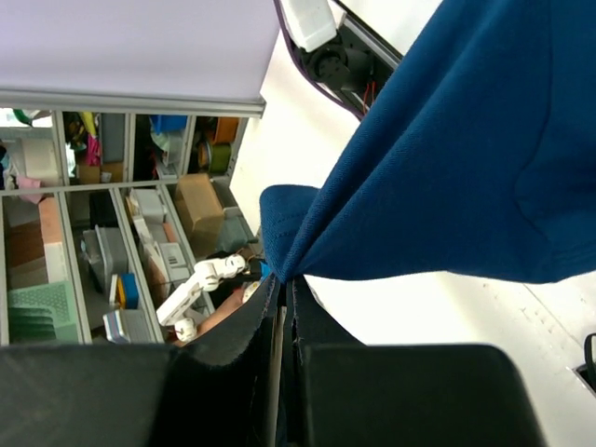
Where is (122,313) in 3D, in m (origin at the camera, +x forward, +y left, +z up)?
(1.690, 0.820, -0.402)

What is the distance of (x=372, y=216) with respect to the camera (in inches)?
5.98

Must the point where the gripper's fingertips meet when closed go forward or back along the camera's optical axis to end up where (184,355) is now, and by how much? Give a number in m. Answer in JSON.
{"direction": "back", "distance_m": 0.115}

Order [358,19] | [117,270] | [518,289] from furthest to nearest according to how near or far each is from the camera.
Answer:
1. [117,270]
2. [358,19]
3. [518,289]

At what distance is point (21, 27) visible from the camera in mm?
586

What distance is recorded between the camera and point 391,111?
0.146m

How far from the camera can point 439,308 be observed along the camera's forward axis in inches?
21.70

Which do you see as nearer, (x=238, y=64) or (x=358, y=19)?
(x=358, y=19)

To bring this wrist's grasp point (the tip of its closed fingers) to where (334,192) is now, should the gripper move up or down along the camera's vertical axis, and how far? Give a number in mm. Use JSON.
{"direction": "up", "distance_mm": 32}

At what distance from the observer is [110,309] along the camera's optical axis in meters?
1.819

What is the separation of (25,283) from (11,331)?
234 mm

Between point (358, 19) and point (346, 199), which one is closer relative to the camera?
point (346, 199)

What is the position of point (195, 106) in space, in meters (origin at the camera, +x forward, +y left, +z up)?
(0.815, 0.233, 0.266)

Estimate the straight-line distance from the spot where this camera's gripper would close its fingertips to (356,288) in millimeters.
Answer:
571

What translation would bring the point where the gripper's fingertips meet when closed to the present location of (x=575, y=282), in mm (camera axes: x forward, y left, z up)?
(249, -306, -42)

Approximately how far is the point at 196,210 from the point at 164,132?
529 mm

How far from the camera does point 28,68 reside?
630 millimetres

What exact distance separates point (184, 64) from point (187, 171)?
1.891 m

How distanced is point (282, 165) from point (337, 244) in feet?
2.392

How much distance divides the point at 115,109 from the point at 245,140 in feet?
1.110

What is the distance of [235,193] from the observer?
107.6 centimetres

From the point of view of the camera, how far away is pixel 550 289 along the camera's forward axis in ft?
1.375

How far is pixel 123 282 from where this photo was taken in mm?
1828

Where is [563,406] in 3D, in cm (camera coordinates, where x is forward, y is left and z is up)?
(42.5, -30.8, -21.0)

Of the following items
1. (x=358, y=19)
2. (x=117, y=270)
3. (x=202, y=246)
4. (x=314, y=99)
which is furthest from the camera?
(x=202, y=246)

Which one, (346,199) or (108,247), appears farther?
(108,247)
